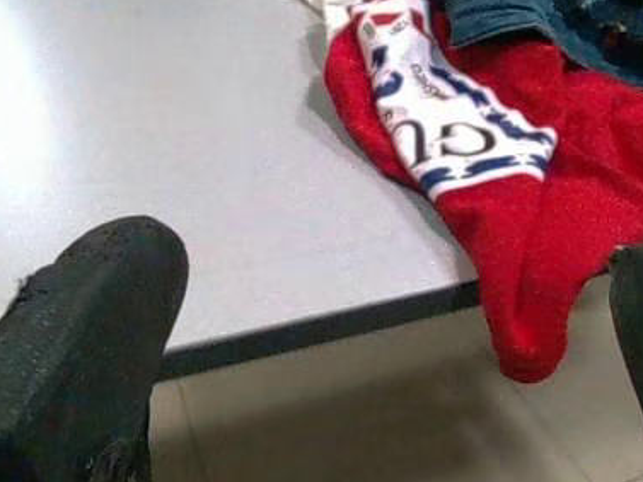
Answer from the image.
Question: I need to know which is nearer the camera, the spot at <277, 45> or the spot at <147, 232>.
Answer: The spot at <147, 232>

Question: What's the camera depth reading for the spot at <539, 116>? Round it.
Answer: 37cm

Question: Which is further into the scene, the spot at <301, 130> or the spot at <338, 7>?
Answer: The spot at <338, 7>

Question: Please tell me the depth of the spot at <101, 404> as seen from the camera. Round it.
Answer: 7cm

Question: what is distance of the spot at <2, 237> to the camera
Round it.
Answer: 32cm

Question: What's the spatial distance between the spot at <301, 130> and the spot at <277, 45>? Round it.
Answer: 16cm

Question: Between the spot at <2, 237> and the spot at <101, 404>, what's the distance? Round it.
Answer: 27cm

